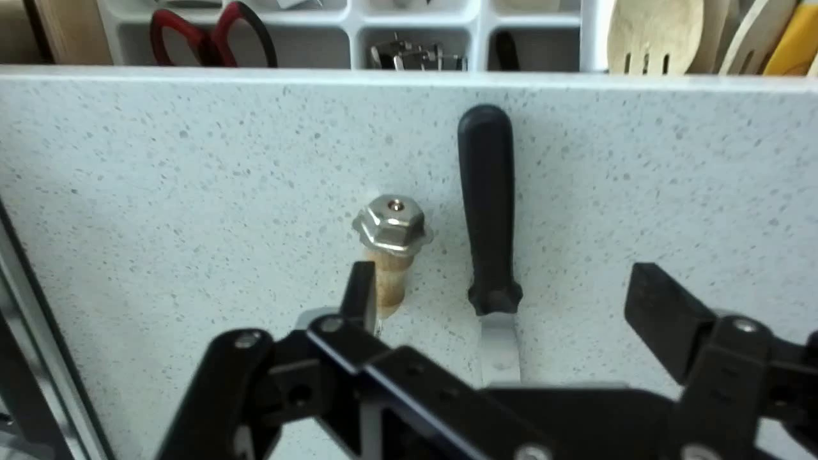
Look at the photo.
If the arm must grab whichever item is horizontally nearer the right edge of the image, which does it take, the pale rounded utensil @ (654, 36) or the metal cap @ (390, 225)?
The pale rounded utensil.
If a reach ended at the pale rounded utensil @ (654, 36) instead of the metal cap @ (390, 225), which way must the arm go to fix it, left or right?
Left.
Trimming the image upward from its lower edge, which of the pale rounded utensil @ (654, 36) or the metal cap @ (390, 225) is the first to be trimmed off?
The metal cap.
